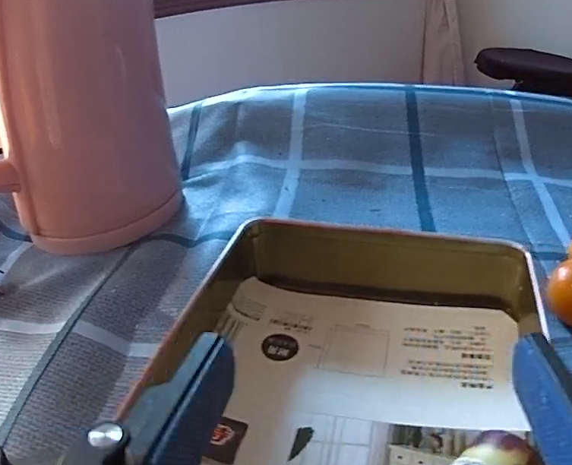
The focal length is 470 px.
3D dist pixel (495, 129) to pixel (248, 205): 235 mm
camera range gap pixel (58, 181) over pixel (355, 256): 49 mm
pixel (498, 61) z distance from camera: 1806 mm
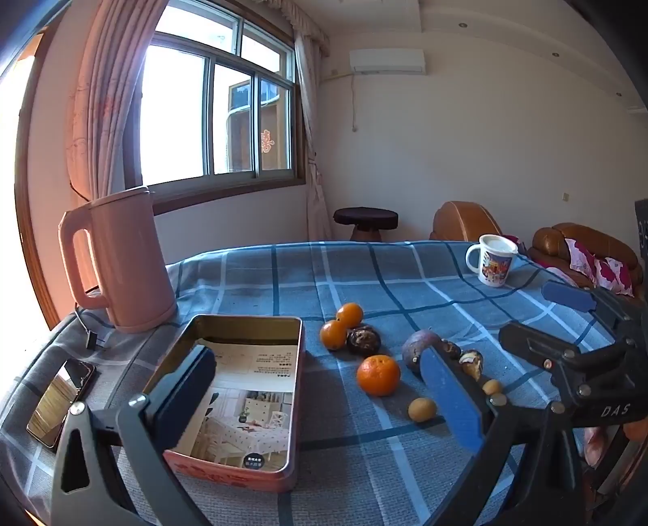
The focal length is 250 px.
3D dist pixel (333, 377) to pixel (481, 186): 2604 mm
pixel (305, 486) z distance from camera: 149 mm
